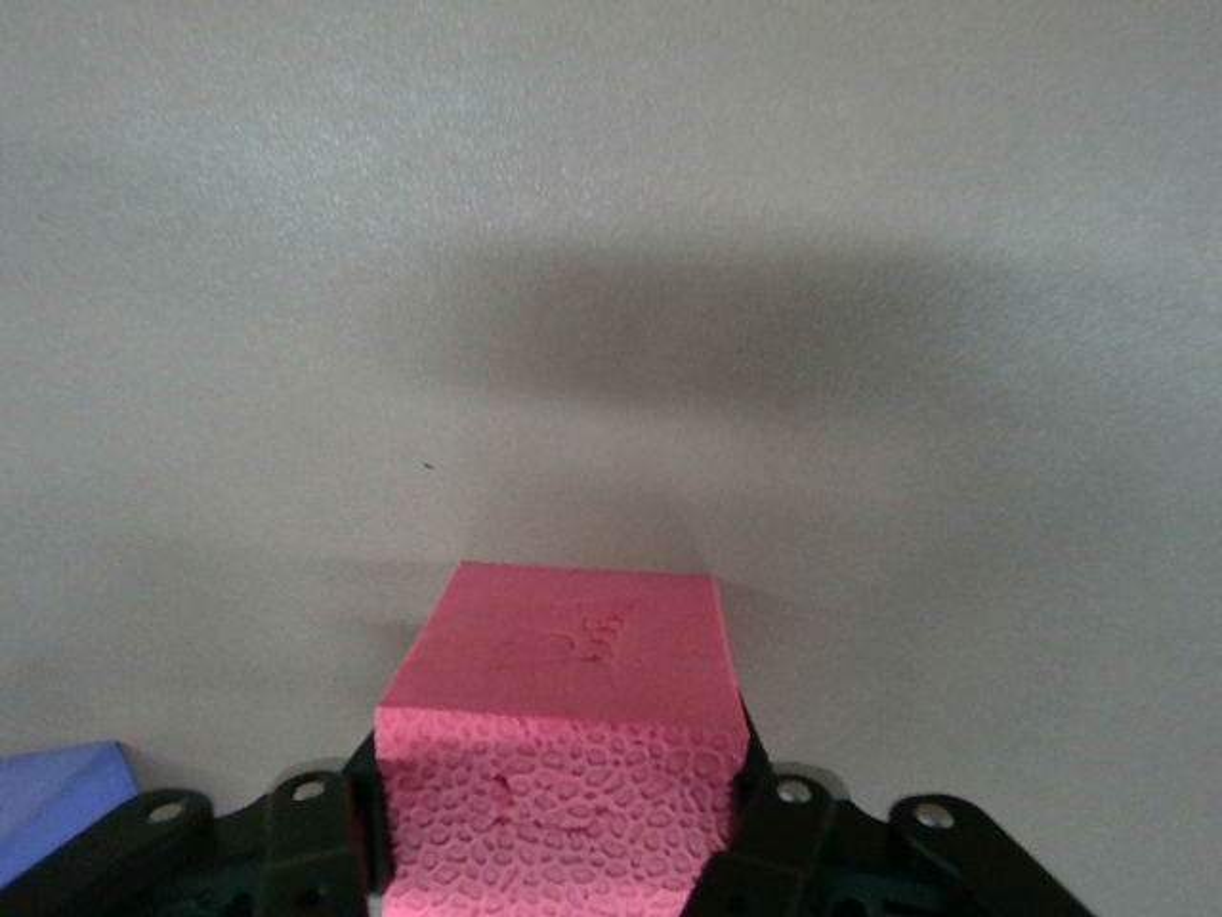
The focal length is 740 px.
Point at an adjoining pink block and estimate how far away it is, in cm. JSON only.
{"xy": [562, 730], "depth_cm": 11.9}
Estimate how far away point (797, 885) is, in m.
0.086
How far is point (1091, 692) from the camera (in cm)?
18.0
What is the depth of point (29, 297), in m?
0.159
